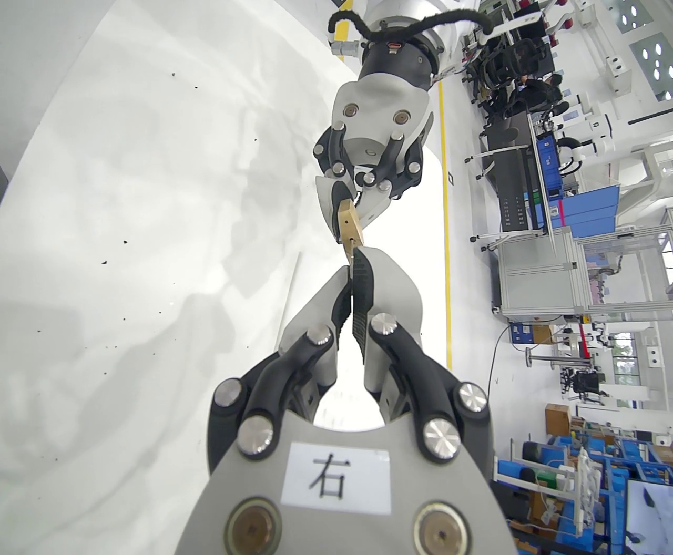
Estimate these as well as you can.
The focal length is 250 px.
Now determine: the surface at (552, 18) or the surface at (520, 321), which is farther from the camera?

Checking the surface at (552, 18) against the surface at (520, 321), the farther from the camera turns out to be the surface at (552, 18).

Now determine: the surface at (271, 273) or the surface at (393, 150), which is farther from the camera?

Checking the surface at (271, 273) against the surface at (393, 150), the farther from the camera turns out to be the surface at (271, 273).

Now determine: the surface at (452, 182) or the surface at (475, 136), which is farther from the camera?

Checking the surface at (452, 182) against the surface at (475, 136), the farther from the camera turns out to be the surface at (475, 136).

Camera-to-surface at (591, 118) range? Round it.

Relative to the camera, the surface at (591, 118) sits at a depth of 2.6 m.

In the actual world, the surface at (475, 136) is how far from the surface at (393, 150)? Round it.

The vector from the surface at (475, 136) to the surface at (393, 150) has a length of 3.7 m.

